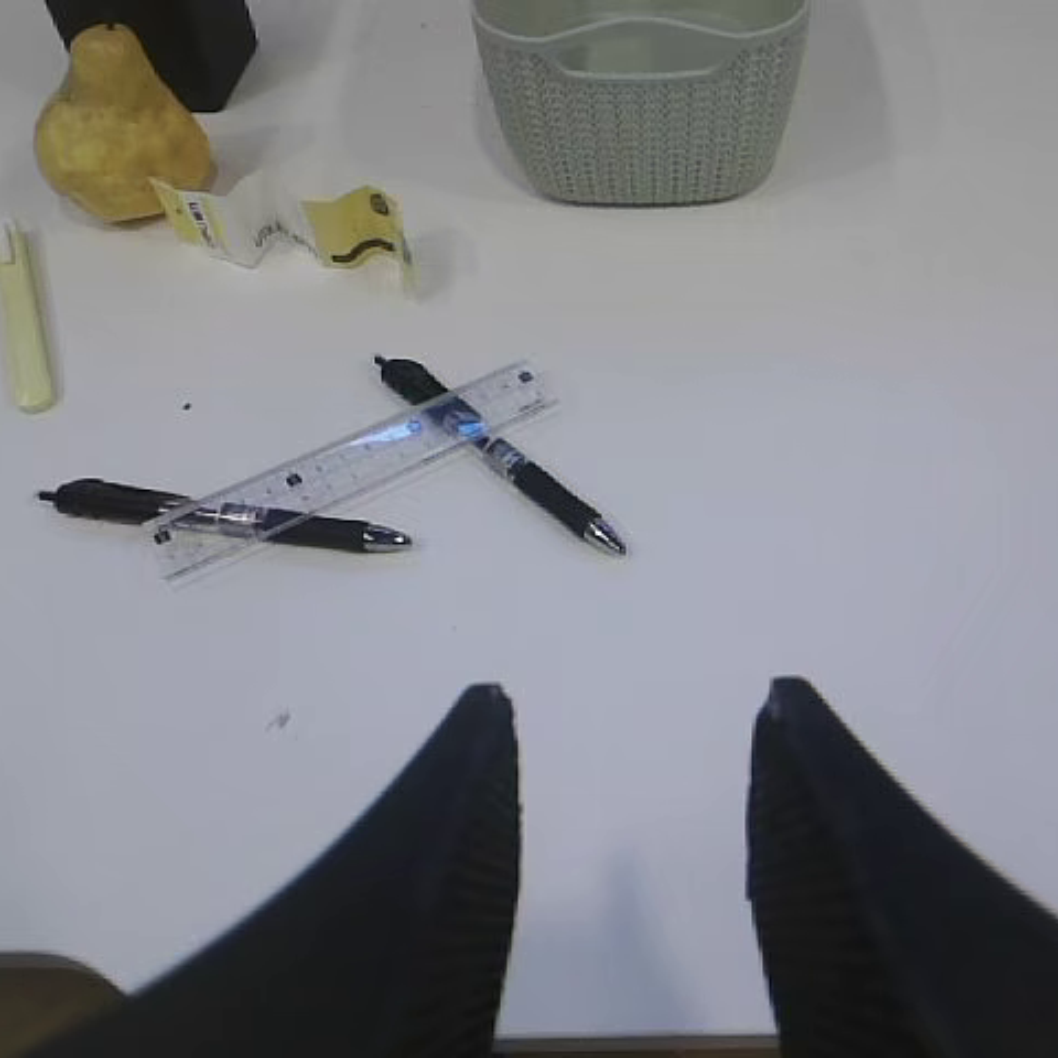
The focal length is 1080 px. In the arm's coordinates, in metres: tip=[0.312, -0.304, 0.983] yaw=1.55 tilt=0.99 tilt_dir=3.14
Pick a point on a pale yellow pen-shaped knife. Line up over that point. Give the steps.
Pale yellow pen-shaped knife: pixel (27, 351)
Going straight down, the gripper lands at: (644, 993)
Error right in the image: about -0.258 m
Error up in the image: about 0.263 m
Image right, in the arm's axes = (cos(yaw), sin(yaw)) = (cos(1.55), sin(1.55)) = (0.021, 1.000)
Image up, in the arm's axes = (-sin(yaw), cos(yaw)) = (-1.000, 0.021)
Move = error right * image right + error up * image up = -0.258 * (0.021, 1.000) + 0.263 * (-1.000, 0.021) = (-0.268, -0.252) m
Goal = tip + move = (0.312, -0.304) + (-0.268, -0.252) = (0.044, -0.556) m
Distance to move = sqrt((-0.268)^2 + (-0.252)^2) = 0.368 m
Already lined up (within 0.02 m)? 0.368 >= 0.02, so no
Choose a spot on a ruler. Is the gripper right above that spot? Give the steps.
Ruler: pixel (311, 483)
Going straight down, the gripper lands at: (644, 993)
Error right in the image: about -0.121 m
Error up in the image: about 0.180 m
Image right, in the arm's axes = (cos(yaw), sin(yaw)) = (cos(1.55), sin(1.55)) = (0.021, 1.000)
Image up, in the arm's axes = (-sin(yaw), cos(yaw)) = (-1.000, 0.021)
Move = error right * image right + error up * image up = -0.121 * (0.021, 1.000) + 0.180 * (-1.000, 0.021) = (-0.183, -0.117) m
Goal = tip + move = (0.312, -0.304) + (-0.183, -0.117) = (0.129, -0.421) m
Distance to move = sqrt((-0.183)^2 + (-0.117)^2) = 0.217 m
Lined up (within 0.02 m)? 0.217 >= 0.02, so no
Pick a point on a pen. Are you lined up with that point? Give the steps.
Pen: pixel (408, 380)
Going straight down, the gripper lands at: (644, 993)
Error right in the image: about -0.091 m
Error up in the image: about 0.234 m
Image right, in the arm's axes = (cos(yaw), sin(yaw)) = (cos(1.55), sin(1.55)) = (0.021, 1.000)
Image up, in the arm's axes = (-sin(yaw), cos(yaw)) = (-1.000, 0.021)
Move = error right * image right + error up * image up = -0.091 * (0.021, 1.000) + 0.234 * (-1.000, 0.021) = (-0.236, -0.086) m
Goal = tip + move = (0.312, -0.304) + (-0.236, -0.086) = (0.076, -0.390) m
Distance to move = sqrt((-0.236)^2 + (-0.086)^2) = 0.251 m
Lined up (within 0.02 m)? 0.251 >= 0.02, so no
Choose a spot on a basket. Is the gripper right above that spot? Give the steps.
Basket: pixel (629, 100)
Going straight down, the gripper lands at: (644, 993)
Error right in the image: about 0.003 m
Error up in the image: about 0.345 m
Image right, in the arm's axes = (cos(yaw), sin(yaw)) = (cos(1.55), sin(1.55)) = (0.021, 1.000)
Image up, in the arm's axes = (-sin(yaw), cos(yaw)) = (-1.000, 0.021)
Move = error right * image right + error up * image up = 0.003 * (0.021, 1.000) + 0.345 * (-1.000, 0.021) = (-0.345, 0.010) m
Goal = tip + move = (0.312, -0.304) + (-0.345, 0.010) = (-0.033, -0.294) m
Distance to move = sqrt((-0.345)^2 + 0.010^2) = 0.345 m
Lined up (within 0.02 m)? 0.345 >= 0.02, so no
